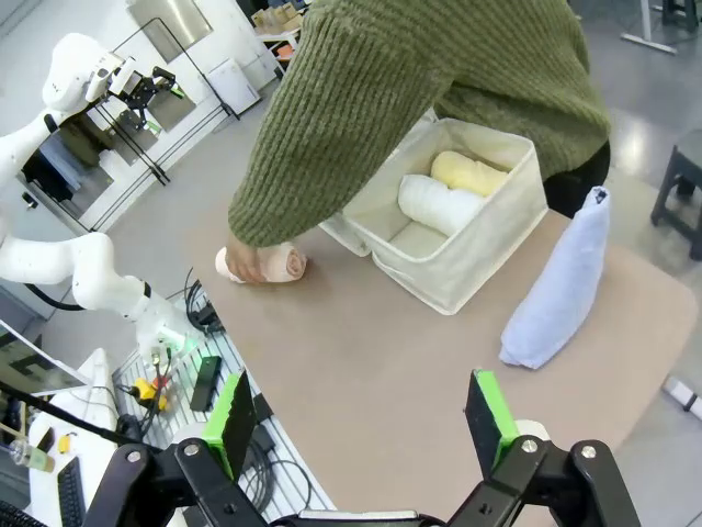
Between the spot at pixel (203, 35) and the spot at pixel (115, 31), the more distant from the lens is the spot at pixel (203, 35).
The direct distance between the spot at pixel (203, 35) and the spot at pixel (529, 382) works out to 436 cm.
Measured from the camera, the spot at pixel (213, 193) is 317 cm away.
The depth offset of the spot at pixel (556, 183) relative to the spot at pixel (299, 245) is -20 cm.
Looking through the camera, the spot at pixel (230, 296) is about 89 cm away.
